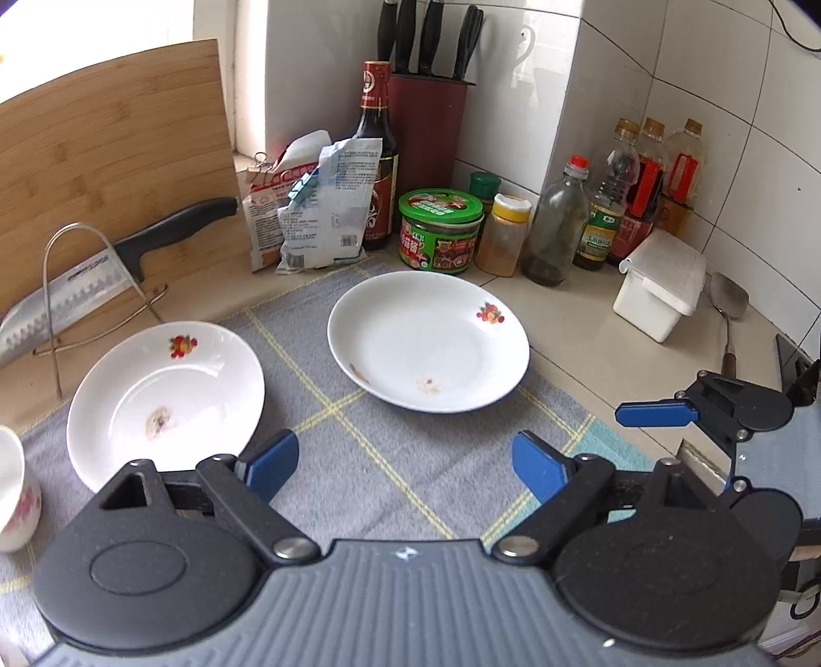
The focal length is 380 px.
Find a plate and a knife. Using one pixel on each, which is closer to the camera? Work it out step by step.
Plate: pixel (426, 341), depth ≈ 37.3 cm
Knife: pixel (98, 278), depth ≈ 26.2 cm
Depths: 26.2 < 37.3
Closer to the camera: knife
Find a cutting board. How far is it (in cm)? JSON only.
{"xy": [115, 144], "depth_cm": 24.4}
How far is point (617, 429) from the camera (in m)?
0.314
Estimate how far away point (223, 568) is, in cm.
5.0
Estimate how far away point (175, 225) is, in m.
0.295
